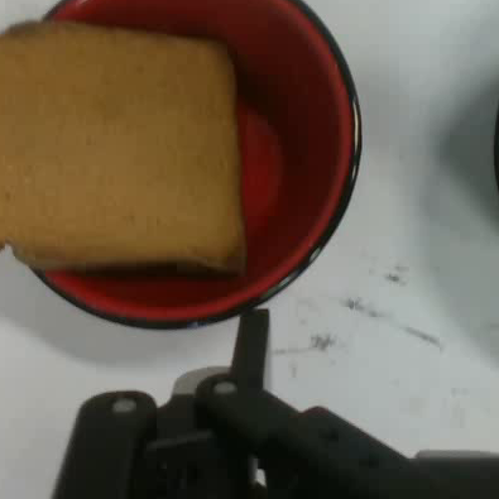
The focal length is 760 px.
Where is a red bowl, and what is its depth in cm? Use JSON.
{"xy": [298, 104], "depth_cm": 34.0}
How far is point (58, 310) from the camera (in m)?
0.371
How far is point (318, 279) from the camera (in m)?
0.368
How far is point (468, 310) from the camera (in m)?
0.360
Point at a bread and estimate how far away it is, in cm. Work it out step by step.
Pixel: (76, 144)
Opposite edges: (76, 267), (80, 25)
Span in the image = √((80 - 76)² + (267 - 25)²) = 242 px
Actual span ≈ 9.9 cm
Distance = focal length × actual span / span in the image = 760 × 9.9 / 242 = 31.1 cm
